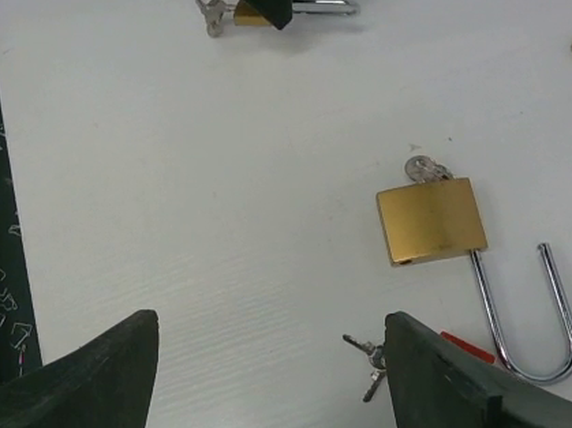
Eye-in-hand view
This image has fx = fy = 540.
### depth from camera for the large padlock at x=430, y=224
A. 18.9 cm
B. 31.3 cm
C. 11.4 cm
B.

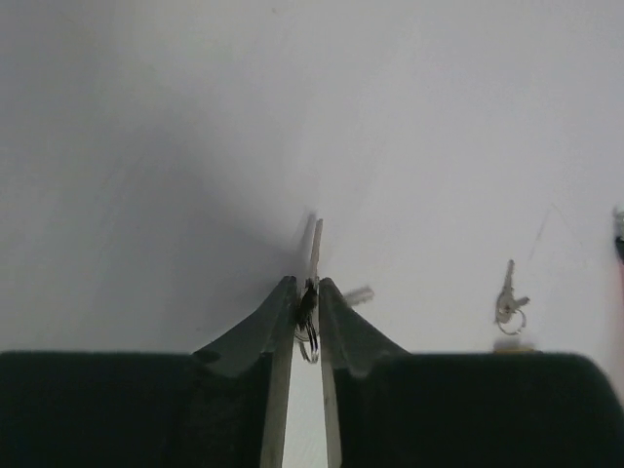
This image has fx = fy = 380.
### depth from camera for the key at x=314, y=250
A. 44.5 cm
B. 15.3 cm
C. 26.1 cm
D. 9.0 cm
B.

